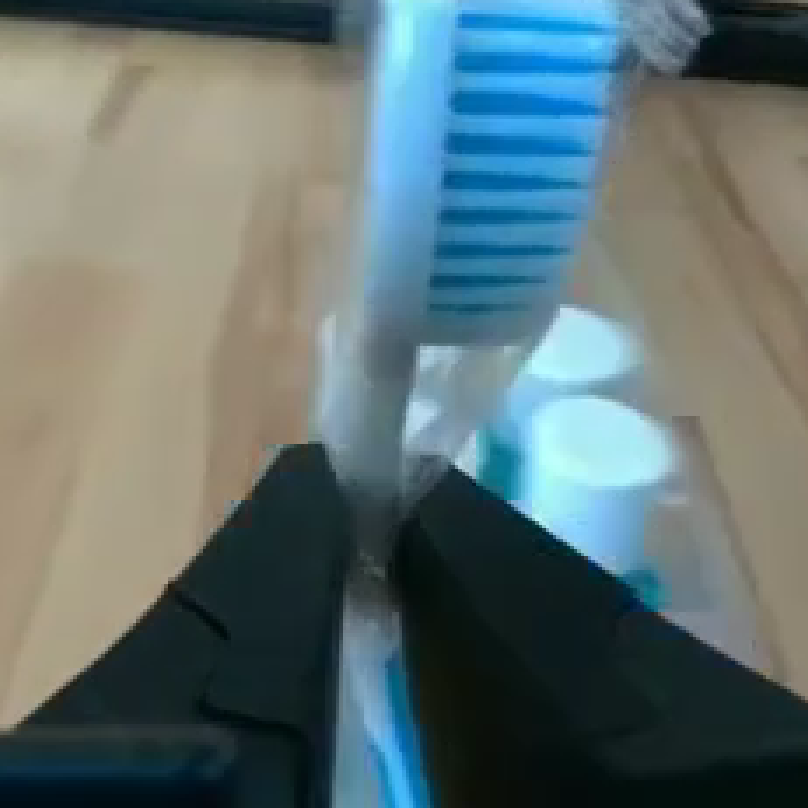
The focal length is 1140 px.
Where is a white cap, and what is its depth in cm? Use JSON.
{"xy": [596, 445], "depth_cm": 17.8}
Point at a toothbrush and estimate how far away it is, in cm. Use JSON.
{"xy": [498, 50], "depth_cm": 8.2}
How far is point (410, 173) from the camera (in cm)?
8.4
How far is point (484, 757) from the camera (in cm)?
7.6
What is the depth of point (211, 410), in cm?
32.9
